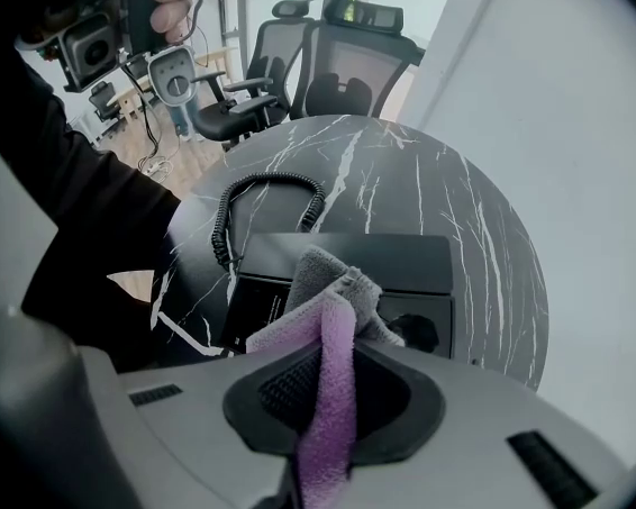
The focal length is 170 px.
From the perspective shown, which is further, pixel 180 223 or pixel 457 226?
pixel 457 226

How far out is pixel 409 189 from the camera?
0.887 ft

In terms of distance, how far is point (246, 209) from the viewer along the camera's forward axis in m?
0.234

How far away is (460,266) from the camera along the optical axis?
214mm

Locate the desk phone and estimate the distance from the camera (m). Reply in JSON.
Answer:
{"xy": [399, 263], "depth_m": 0.115}

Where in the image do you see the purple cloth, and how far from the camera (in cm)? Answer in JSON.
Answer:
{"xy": [326, 296], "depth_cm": 10.9}

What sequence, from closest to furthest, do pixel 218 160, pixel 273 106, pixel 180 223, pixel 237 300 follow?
pixel 237 300 < pixel 180 223 < pixel 218 160 < pixel 273 106

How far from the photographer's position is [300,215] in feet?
0.769

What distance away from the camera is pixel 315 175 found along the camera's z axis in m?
0.266

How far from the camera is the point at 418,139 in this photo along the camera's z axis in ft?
1.158

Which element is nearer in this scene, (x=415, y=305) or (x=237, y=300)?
(x=415, y=305)

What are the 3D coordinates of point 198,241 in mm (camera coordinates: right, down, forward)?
(-164, -18, 210)

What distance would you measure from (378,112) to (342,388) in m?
0.964

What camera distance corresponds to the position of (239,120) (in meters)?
0.730

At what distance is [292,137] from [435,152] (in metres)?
0.355

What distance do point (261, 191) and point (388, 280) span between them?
0.223 metres

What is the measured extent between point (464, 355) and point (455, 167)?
0.423 metres

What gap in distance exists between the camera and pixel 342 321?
0.326 feet

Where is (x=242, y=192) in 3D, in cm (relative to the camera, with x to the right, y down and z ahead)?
(-11.8, -9.4, 24.6)

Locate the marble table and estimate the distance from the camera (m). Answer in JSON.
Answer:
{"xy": [465, 216], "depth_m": 0.257}
